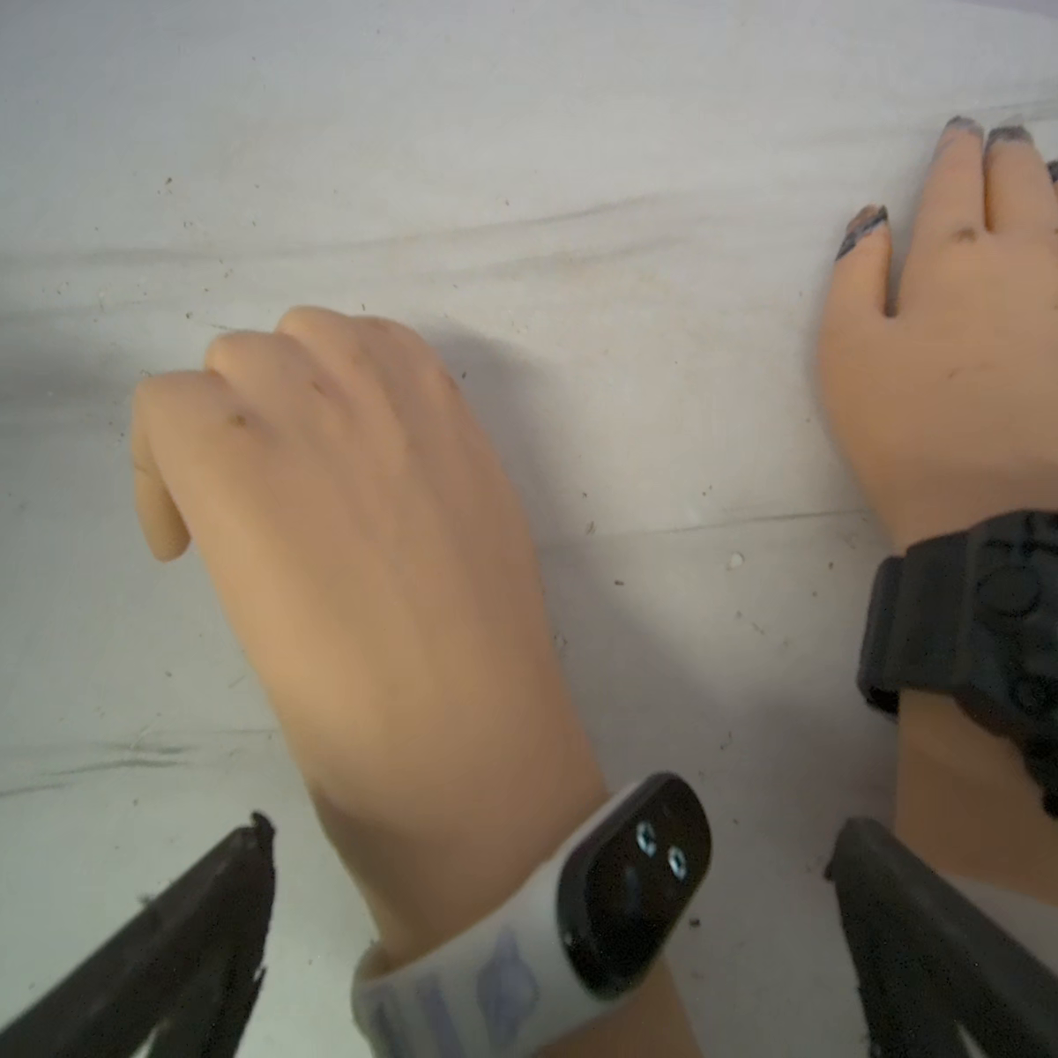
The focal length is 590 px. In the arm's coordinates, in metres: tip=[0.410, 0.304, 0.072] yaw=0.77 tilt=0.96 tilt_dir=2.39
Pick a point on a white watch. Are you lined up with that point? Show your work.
White watch: at (560, 953)
Where the gripper would land, going straight down: (550, 856)
Gap right in the image ≈ 0.002 m
Gap up in the image ≈ -0.011 m
Image right, in the arm's axes = (cos(yaw), sin(yaw)) = (cos(0.77), sin(0.77)) = (0.718, 0.696)
Image up, in the arm's axes = (-sin(yaw), cos(yaw)) = (-0.696, 0.718)
Move = gap right * image right + gap up * image up = 0.002 * (0.718, 0.696) + (-0.011) * (-0.696, 0.718) = (0.009, -0.007) m
New position = tip + move = (0.410, 0.304) + (0.009, -0.007) = (0.419, 0.297) m
Distance to move = sqrt(0.009^2 + (-0.007)^2) = 0.011 m
Lined up (within 0.02 m)? 0.011 < 0.02, so yes
